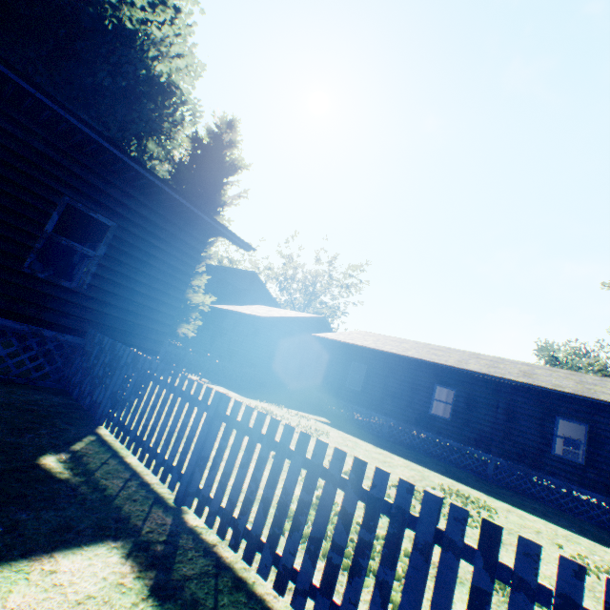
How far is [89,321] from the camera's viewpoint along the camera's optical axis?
21.0 ft

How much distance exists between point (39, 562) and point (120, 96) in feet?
77.8

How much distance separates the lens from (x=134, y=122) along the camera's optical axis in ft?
63.1

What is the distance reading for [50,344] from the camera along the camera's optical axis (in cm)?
599

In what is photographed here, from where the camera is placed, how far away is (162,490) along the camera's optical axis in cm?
363

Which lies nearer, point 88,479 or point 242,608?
point 242,608

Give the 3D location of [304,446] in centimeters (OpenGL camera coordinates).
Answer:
(0, -132, -284)

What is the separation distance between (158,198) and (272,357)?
1567 cm

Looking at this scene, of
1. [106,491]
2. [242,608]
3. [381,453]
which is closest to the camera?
[242,608]

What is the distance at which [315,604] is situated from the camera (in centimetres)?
233

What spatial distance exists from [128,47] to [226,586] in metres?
22.9

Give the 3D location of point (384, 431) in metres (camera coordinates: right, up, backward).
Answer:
(4.36, -6.92, -16.72)

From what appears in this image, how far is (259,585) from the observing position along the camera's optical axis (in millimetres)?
2621

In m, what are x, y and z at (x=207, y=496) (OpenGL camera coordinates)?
(-1.04, -2.03, -3.23)

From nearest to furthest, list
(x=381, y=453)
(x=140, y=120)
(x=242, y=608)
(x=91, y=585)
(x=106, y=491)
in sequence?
(x=91, y=585) < (x=242, y=608) < (x=106, y=491) < (x=381, y=453) < (x=140, y=120)

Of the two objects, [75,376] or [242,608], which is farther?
[75,376]

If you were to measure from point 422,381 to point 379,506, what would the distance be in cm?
1562

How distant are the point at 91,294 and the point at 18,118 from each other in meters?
3.22

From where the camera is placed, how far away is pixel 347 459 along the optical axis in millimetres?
8477

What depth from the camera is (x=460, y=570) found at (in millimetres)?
4156

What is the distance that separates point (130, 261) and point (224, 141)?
1625cm

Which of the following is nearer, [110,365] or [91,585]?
[91,585]

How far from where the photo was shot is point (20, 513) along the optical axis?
2.53 m
